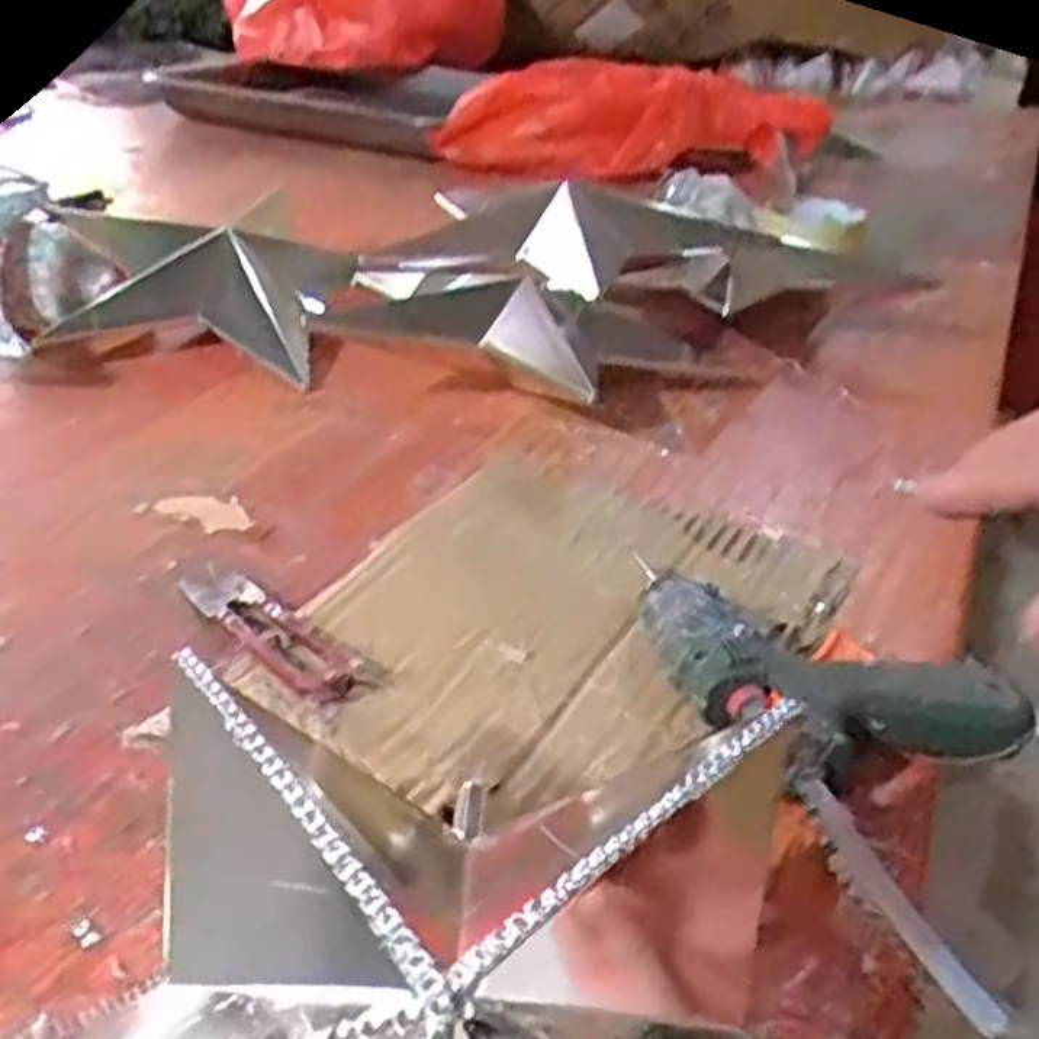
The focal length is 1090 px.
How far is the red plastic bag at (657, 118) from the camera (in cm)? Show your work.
Edge pixels: (434, 131), (832, 128)
Real span: about 37.3 cm
Span in the image = sqrt((832 - 434)^2 + (131 - 128)^2) = 398 px
Depth = focal length * real span / span in the image = 1090 * 37.3 / 398 = 102.2 cm
